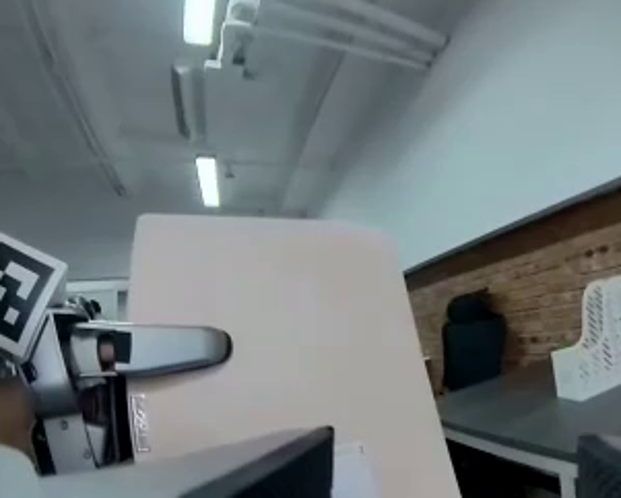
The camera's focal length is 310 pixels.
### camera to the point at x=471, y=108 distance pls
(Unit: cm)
152.0

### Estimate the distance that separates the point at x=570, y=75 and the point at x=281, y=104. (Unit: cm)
272.7

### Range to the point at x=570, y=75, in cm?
89.3

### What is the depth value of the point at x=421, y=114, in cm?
202.8

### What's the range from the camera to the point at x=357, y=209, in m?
3.143

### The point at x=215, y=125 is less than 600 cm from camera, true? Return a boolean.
True

